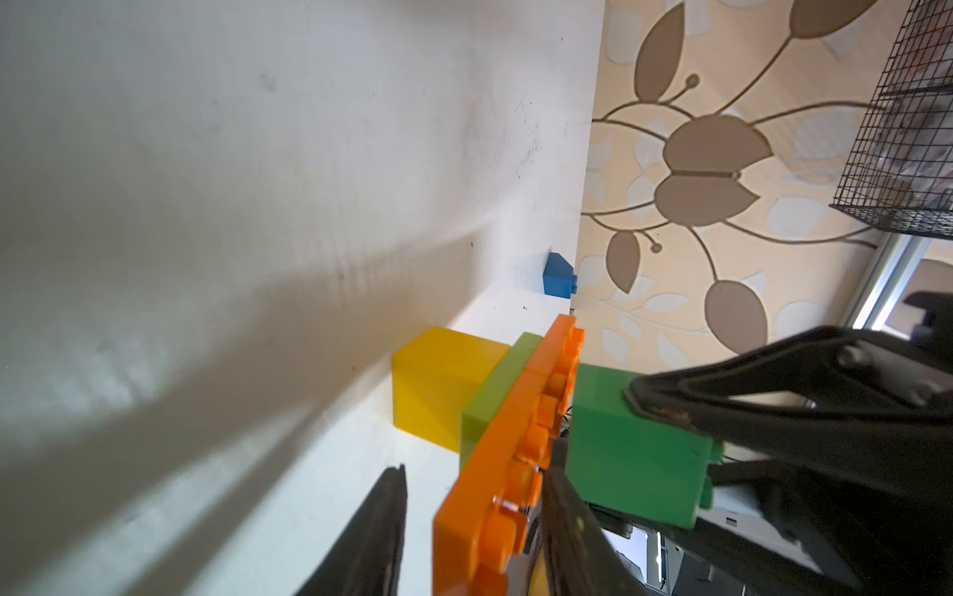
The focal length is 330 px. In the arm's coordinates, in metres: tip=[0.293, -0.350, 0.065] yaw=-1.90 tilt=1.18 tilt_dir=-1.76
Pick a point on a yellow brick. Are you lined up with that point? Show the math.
Yellow brick: pixel (438, 386)
Where the gripper would land, going straight down: (349, 439)
Error right in the picture: about 0.025 m
Error up in the picture: about 0.011 m
Picture right, in the arm's axes = (cos(yaw), sin(yaw)) = (cos(-1.90), sin(-1.90)) = (-0.323, -0.946)
Picture up, in the arm's axes = (-sin(yaw), cos(yaw)) = (0.946, -0.323)
Move = error right * picture right + error up * picture up = 0.025 * (-0.323, -0.946) + 0.011 * (0.946, -0.323) = (0.002, -0.027) m
New position = tip + move = (0.293, -0.350) + (0.002, -0.027) = (0.295, -0.377) m
Length of the move = sqrt(0.002^2 + (-0.027)^2) = 0.027 m
Lined up (within 0.02 m)? 0.027 >= 0.02, so no
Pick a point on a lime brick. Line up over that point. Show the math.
Lime brick: pixel (490, 393)
Where the gripper would land, going straight down: (349, 439)
Error right in the picture: about 0.021 m
Error up in the picture: about 0.016 m
Picture right, in the arm's axes = (cos(yaw), sin(yaw)) = (cos(-1.90), sin(-1.90)) = (-0.323, -0.946)
Picture up, in the arm's axes = (-sin(yaw), cos(yaw)) = (0.946, -0.323)
Move = error right * picture right + error up * picture up = 0.021 * (-0.323, -0.946) + 0.016 * (0.946, -0.323) = (0.008, -0.025) m
New position = tip + move = (0.293, -0.350) + (0.008, -0.025) = (0.301, -0.375) m
Length of the move = sqrt(0.008^2 + (-0.025)^2) = 0.026 m
Lined up already (within 0.02 m)? 0.026 >= 0.02, so no
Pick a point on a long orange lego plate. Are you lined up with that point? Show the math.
Long orange lego plate: pixel (495, 465)
Where the gripper would land, going straight down: (349, 439)
Error right in the picture: about -0.008 m (as if seen from straight overhead; perspective puts the point's pixel right of the landing spot)
Error up in the picture: about 0.018 m (as if seen from straight overhead; perspective puts the point's pixel below the landing spot)
Picture right, in the arm's axes = (cos(yaw), sin(yaw)) = (cos(-1.90), sin(-1.90)) = (-0.323, -0.946)
Picture up, in the arm's axes = (-sin(yaw), cos(yaw)) = (0.946, -0.323)
Move = error right * picture right + error up * picture up = -0.008 * (-0.323, -0.946) + 0.018 * (0.946, -0.323) = (0.020, 0.002) m
New position = tip + move = (0.293, -0.350) + (0.020, 0.002) = (0.313, -0.348) m
Length of the move = sqrt(0.020^2 + 0.002^2) = 0.02010 m
Lined up (within 0.02 m)? 0.02010 >= 0.02, so no
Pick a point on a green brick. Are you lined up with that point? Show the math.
Green brick: pixel (634, 453)
Where the gripper would land, going straight down: (349, 439)
Error right in the picture: about 0.026 m
Error up in the picture: about 0.004 m
Picture right, in the arm's axes = (cos(yaw), sin(yaw)) = (cos(-1.90), sin(-1.90)) = (-0.323, -0.946)
Picture up, in the arm's axes = (-sin(yaw), cos(yaw)) = (0.946, -0.323)
Move = error right * picture right + error up * picture up = 0.026 * (-0.323, -0.946) + 0.004 * (0.946, -0.323) = (-0.005, -0.026) m
New position = tip + move = (0.293, -0.350) + (-0.005, -0.026) = (0.288, -0.376) m
Length of the move = sqrt((-0.005)^2 + (-0.026)^2) = 0.026 m
Lined up (within 0.02 m)? 0.026 >= 0.02, so no
